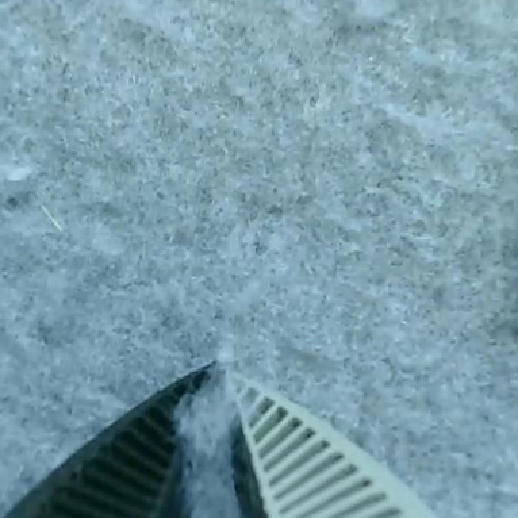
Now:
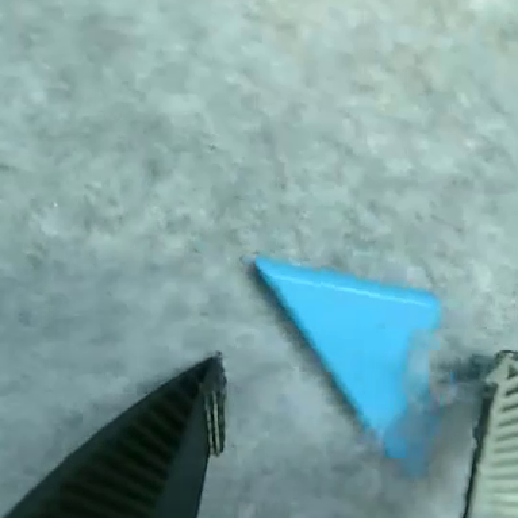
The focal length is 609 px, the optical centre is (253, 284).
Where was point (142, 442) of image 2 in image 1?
on the gripper
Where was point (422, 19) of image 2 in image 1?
out of view
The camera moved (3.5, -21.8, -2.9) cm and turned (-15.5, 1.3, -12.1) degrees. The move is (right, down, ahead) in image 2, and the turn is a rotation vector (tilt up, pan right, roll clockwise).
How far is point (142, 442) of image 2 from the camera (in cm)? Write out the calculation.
In image 1: it moves with the camera, so can't triangulate
Depth ≈ 10.1 cm
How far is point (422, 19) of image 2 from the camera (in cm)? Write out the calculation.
In image 1: out of view, so can't triangulate
Depth ≈ 10.1 cm
